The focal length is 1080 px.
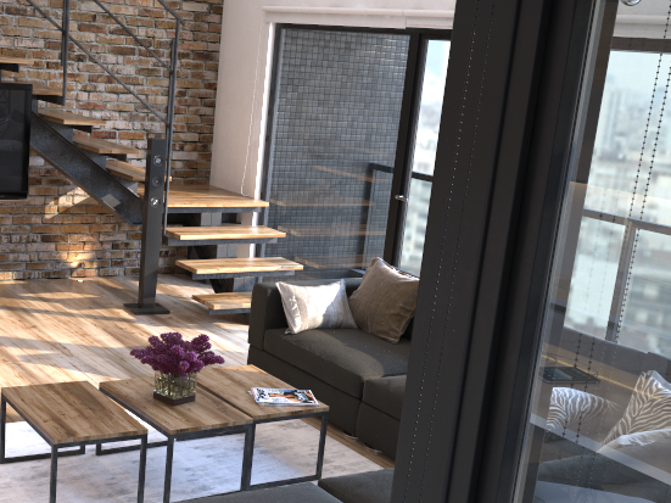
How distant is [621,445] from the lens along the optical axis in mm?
1171

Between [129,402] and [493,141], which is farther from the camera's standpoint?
[129,402]

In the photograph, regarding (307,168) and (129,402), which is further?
(307,168)

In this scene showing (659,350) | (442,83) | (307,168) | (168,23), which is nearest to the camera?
(659,350)

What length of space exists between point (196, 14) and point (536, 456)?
25.1 feet

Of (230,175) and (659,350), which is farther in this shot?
(230,175)

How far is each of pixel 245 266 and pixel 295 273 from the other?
551 millimetres

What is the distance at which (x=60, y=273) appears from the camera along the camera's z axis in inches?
324

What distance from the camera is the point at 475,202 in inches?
50.6

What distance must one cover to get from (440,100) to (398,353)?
1815mm

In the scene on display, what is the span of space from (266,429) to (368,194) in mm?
2374

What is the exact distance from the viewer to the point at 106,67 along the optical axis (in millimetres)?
7117

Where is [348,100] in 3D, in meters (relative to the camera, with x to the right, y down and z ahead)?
(0.08, -1.02, 7.47)

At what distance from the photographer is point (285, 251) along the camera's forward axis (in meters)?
8.12

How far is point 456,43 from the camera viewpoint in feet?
4.29

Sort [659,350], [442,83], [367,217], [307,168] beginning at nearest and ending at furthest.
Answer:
[659,350]
[442,83]
[367,217]
[307,168]

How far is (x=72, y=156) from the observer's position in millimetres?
7624

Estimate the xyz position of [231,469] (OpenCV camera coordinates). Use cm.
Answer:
(-47, 99, 482)

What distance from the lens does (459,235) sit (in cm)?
131

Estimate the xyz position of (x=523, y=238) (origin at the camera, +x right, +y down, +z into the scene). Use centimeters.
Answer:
(21, -1, 125)

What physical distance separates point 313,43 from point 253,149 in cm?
98

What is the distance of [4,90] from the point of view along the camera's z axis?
6.74 metres

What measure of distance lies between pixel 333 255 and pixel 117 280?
1855 millimetres
